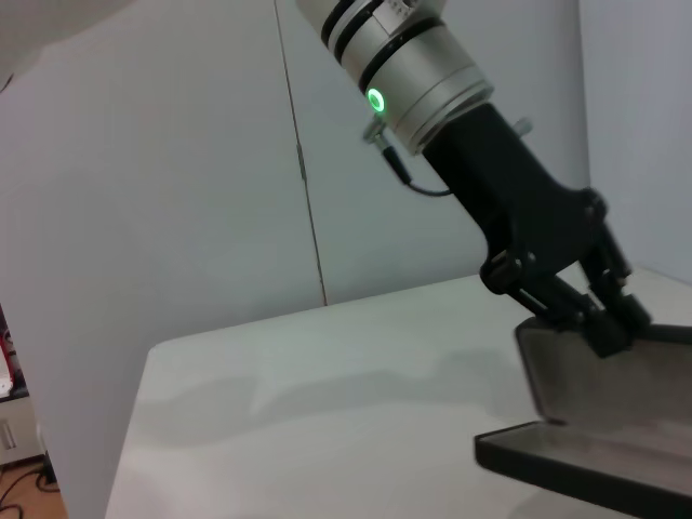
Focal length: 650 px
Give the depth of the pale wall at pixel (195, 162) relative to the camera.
784 mm
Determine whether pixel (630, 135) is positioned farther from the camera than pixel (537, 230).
Yes
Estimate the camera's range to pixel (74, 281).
806 mm
